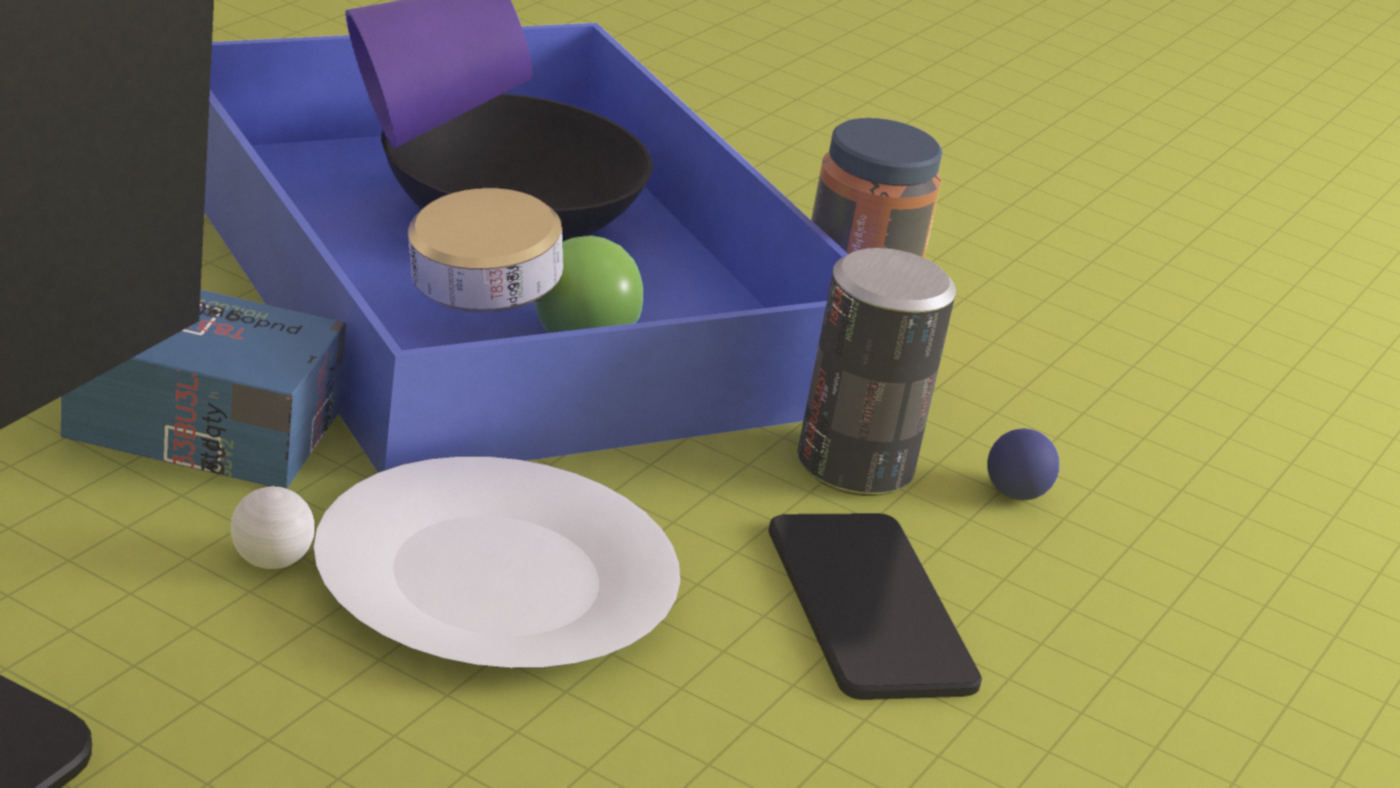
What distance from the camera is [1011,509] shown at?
129.4cm

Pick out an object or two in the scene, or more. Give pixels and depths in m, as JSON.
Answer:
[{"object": "plate", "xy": [497, 561], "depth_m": 1.172}, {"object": "phone", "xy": [873, 607], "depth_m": 1.178}]

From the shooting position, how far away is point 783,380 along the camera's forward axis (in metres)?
1.320

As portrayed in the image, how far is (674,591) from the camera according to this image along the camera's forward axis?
115.2cm

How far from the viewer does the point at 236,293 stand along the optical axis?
1375 mm

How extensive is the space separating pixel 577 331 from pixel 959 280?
37.4cm

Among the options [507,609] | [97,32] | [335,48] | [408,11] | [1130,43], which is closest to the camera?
[97,32]

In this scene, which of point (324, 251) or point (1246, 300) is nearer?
point (324, 251)

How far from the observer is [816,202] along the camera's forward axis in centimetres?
139.9

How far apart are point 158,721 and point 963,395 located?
1.818ft

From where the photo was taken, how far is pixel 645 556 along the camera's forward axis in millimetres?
1180

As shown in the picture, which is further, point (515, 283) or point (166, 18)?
point (515, 283)

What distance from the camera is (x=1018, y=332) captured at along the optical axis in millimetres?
1478

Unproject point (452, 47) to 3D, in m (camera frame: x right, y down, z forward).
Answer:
(-0.148, -0.207, 1.409)

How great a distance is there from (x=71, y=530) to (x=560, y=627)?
24.4cm

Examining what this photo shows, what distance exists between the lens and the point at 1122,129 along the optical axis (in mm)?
1795

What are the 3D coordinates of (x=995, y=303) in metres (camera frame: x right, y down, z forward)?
(0.189, -0.058, 1.509)

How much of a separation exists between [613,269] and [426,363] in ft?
0.564
